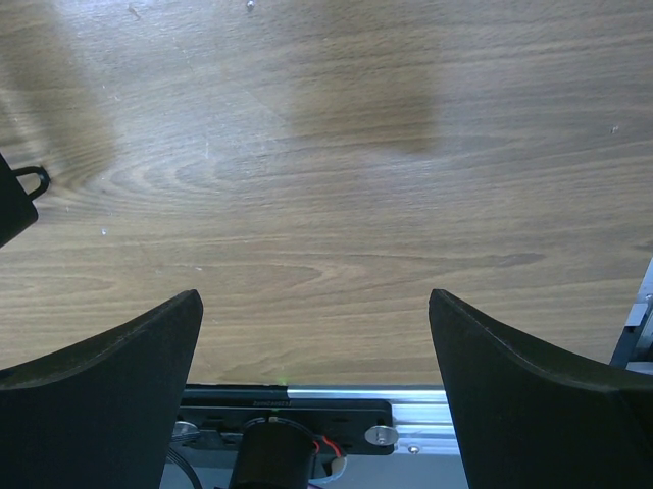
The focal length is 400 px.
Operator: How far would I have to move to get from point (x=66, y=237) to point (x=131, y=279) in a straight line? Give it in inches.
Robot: It's about 1.9 in.
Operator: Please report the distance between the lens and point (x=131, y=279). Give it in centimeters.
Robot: Looks like 27.9 cm.
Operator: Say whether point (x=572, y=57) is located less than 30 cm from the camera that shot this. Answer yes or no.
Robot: yes
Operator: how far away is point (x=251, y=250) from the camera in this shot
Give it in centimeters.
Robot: I'd estimate 25.5 cm.
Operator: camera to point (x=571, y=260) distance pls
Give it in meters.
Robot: 0.237 m from the camera.
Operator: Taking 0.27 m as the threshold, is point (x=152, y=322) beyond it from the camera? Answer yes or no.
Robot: no
